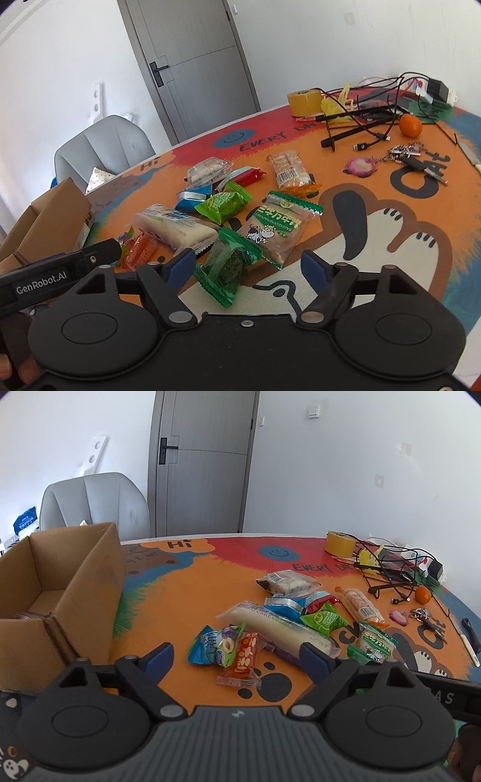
1. Checking: how far is the grey chair seen at (95, 502) from my camera right now, in cm?
70.6
2. Determine whether the yellow tape roll seen at (339, 545) is located at a distance greater than 100 centimeters from the camera. Yes or no?
no
3. The orange candy packet seen at (244, 656) or the pink tag seen at (397, 616), which one's closer?
orange candy packet
4. The spot at (356, 500): more than 200 centimeters from the lens or not? Yes or no?
no
5. Which is the more distant of the colourful table mat seen at (186, 602) and the blue packet seen at (203, 645)?
colourful table mat
6. camera-to-stand seen at (387, 572) minus camera-to-long white cake packet seen at (276, 632), in cm?
25.3
7. closer one? the open cardboard box seen at (59, 583) / the spot at (326, 527)
open cardboard box seen at (59, 583)
